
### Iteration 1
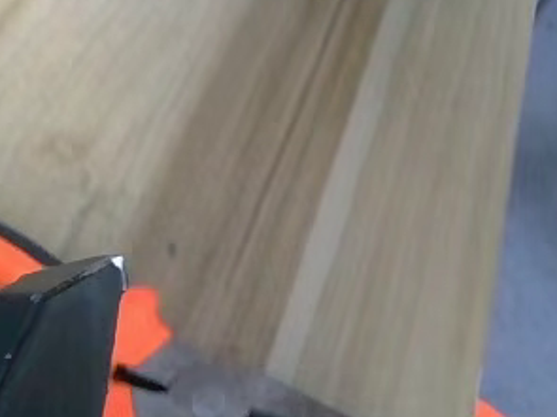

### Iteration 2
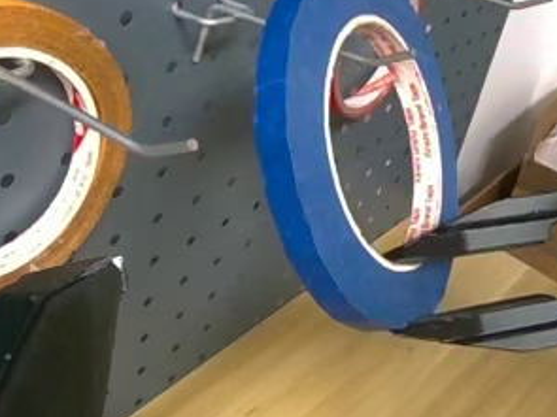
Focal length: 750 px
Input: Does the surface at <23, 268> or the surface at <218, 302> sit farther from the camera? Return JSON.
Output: {"estimate": "surface at <218, 302>"}
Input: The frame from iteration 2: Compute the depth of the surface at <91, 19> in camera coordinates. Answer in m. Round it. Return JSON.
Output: {"estimate_m": 0.24}
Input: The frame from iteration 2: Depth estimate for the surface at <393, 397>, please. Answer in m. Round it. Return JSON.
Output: {"estimate_m": 0.44}
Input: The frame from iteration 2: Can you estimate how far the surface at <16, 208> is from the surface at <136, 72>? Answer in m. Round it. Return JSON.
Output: {"estimate_m": 0.06}
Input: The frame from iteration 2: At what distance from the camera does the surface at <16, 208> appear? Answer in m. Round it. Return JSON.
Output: {"estimate_m": 0.25}
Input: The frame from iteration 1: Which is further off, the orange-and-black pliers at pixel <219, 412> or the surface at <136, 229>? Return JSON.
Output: {"estimate": "surface at <136, 229>"}
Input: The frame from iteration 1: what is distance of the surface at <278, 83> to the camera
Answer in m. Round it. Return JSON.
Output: {"estimate_m": 0.24}
